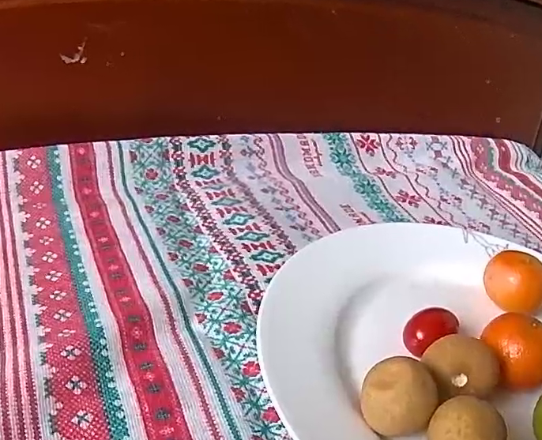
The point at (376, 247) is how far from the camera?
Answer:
281 mm
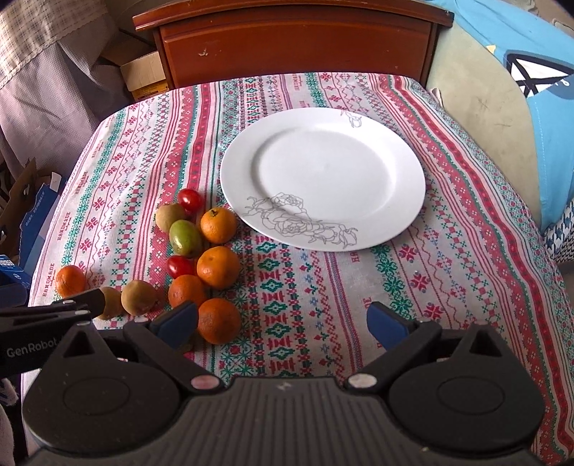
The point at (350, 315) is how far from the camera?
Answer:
184 mm
